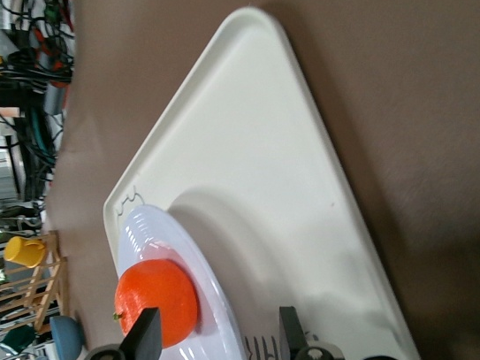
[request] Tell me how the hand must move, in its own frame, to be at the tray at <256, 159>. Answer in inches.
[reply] right 0.8 in, up 3.0 in, forward 2.1 in
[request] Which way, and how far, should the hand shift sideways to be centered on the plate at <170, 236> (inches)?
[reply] left 1.8 in
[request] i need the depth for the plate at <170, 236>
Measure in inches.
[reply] 10.6 in
